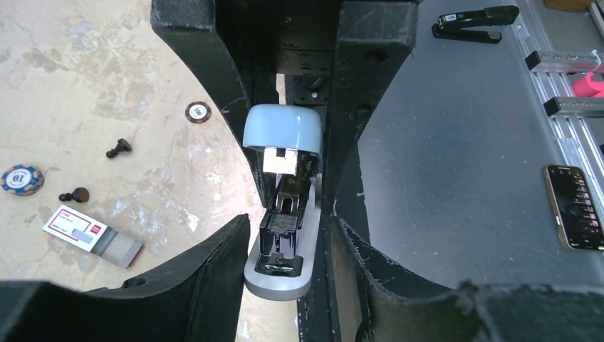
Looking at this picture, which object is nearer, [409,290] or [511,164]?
[409,290]

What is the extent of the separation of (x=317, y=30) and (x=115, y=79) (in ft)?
1.652

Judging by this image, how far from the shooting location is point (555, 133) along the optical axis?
1.907 ft

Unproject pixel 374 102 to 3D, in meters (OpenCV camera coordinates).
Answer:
(0.026, -0.027, 0.117)

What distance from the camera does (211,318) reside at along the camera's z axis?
0.276 ft

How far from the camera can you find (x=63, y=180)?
42.0cm

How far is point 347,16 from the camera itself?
85 millimetres

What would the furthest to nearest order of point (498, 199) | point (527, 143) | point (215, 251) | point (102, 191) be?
point (527, 143) > point (498, 199) > point (102, 191) > point (215, 251)

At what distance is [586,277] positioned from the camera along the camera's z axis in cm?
48.0

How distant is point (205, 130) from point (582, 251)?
0.642 metres

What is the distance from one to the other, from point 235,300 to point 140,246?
0.341 metres

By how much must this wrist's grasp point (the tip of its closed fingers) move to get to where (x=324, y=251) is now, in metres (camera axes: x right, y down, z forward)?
(0.033, 0.086, 0.289)

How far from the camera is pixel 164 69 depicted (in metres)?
0.510

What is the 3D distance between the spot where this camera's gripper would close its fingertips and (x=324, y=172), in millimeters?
31

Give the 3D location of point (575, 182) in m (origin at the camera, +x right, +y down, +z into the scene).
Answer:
(0.472, 0.016, 0.530)

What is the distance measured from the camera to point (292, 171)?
0.114 metres

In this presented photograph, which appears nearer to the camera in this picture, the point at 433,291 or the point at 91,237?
the point at 433,291

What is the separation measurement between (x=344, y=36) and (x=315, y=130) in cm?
3.4

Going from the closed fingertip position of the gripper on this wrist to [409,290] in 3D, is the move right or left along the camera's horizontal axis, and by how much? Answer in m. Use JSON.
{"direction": "right", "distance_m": 0.030}

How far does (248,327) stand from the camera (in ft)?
1.279

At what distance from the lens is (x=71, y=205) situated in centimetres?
40.9

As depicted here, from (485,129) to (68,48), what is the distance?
0.733 metres

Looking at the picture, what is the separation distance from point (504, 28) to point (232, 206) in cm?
69.4

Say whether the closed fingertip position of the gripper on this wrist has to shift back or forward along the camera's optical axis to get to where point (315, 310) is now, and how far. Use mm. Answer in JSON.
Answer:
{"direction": "forward", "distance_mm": 258}

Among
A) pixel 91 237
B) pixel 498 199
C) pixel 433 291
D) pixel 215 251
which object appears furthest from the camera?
pixel 498 199

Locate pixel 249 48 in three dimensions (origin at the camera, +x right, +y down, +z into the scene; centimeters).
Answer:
(-2.2, -4.9, 11.8)
